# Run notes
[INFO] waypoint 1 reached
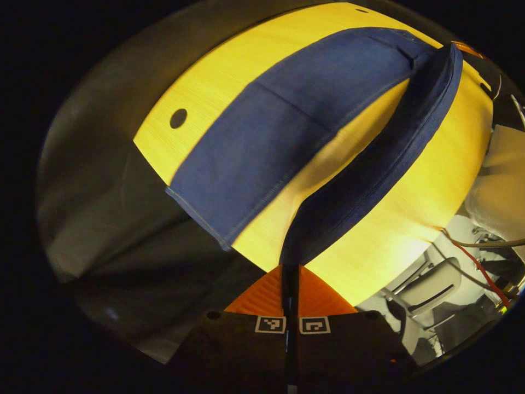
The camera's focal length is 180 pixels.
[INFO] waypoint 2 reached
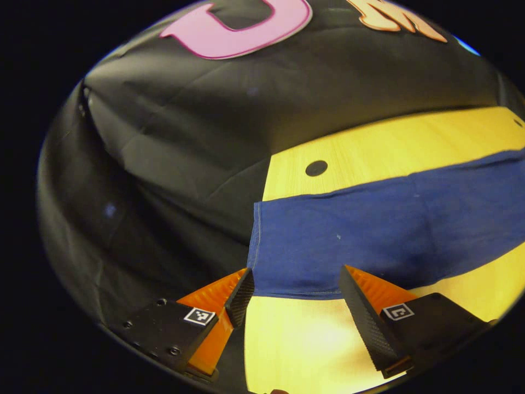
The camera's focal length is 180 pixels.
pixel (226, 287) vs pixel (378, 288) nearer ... Pixel (378, 288)
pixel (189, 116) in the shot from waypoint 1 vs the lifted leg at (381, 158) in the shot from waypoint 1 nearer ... The lifted leg at (381, 158) in the shot from waypoint 1
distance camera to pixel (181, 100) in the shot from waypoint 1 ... 13 inches
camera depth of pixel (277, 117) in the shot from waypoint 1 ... 11 inches
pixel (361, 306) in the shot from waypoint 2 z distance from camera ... 3 inches
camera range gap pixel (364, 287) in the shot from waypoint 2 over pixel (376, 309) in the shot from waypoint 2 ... 1 inch
